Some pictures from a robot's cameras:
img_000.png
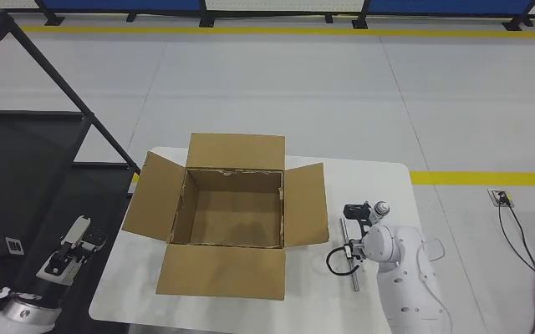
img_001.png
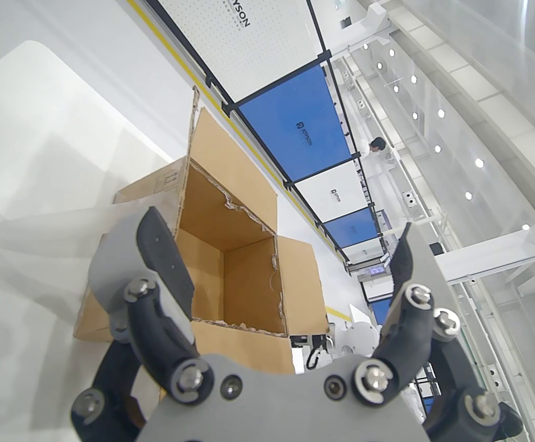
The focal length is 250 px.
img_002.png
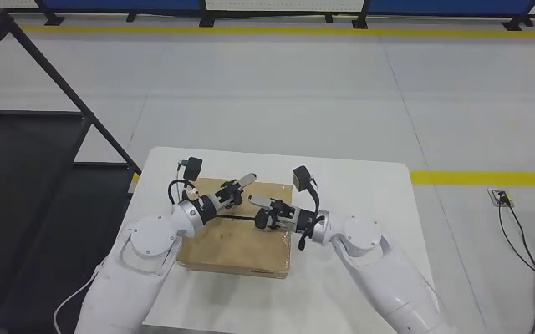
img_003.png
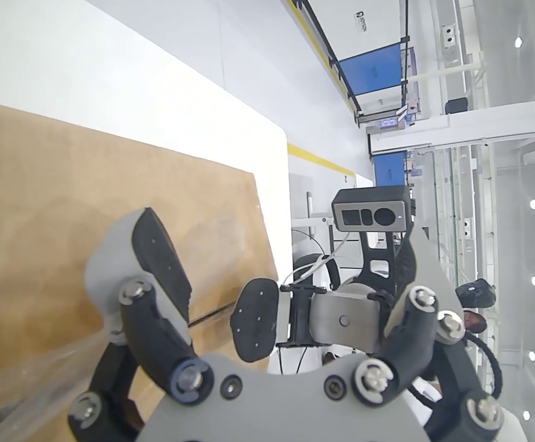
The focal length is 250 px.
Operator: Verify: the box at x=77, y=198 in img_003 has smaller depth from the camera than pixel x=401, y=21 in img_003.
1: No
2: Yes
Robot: 2
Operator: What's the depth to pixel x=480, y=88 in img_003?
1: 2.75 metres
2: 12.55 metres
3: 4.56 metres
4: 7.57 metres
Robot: 3
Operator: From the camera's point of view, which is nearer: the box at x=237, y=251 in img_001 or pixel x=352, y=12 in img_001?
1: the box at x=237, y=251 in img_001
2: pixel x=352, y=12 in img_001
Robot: 1
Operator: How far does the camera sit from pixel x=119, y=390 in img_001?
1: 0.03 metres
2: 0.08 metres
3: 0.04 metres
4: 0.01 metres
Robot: 2
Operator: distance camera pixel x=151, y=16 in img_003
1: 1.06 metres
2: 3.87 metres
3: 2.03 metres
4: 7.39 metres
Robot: 1
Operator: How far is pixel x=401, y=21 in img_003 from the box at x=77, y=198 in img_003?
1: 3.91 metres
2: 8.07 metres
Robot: 1
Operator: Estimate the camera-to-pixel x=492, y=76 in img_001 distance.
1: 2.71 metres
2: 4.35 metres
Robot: 2
